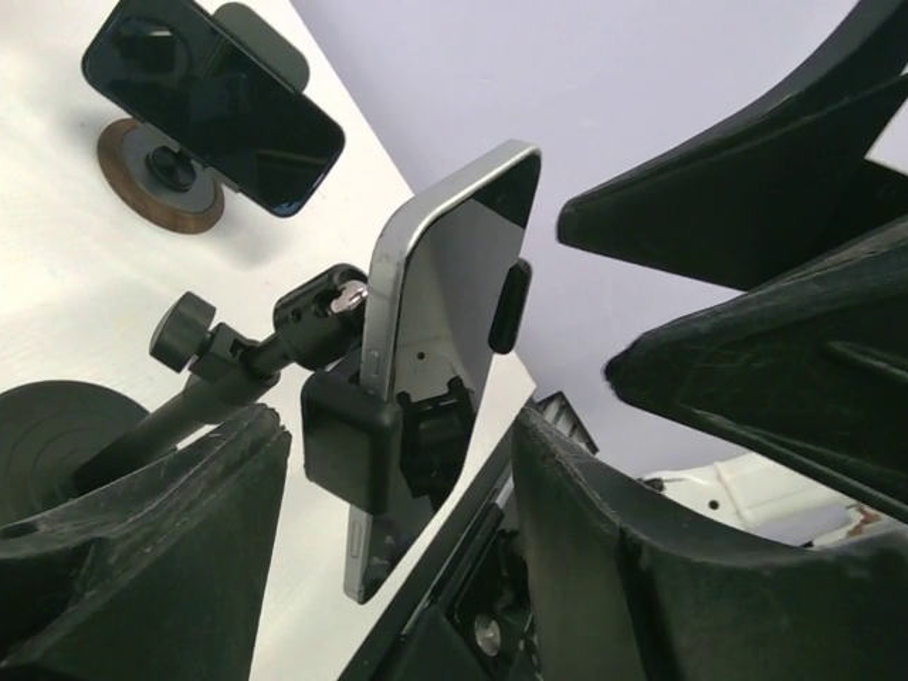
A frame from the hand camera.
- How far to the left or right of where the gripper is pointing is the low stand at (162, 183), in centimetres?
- 17.2 centimetres to the left
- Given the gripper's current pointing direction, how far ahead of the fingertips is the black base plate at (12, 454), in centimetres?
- 5.0 centimetres
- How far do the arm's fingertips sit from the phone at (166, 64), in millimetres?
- 308 millimetres
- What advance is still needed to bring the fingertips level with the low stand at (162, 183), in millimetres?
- 269 millimetres
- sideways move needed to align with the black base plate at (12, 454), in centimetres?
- 17.4 centimetres to the left
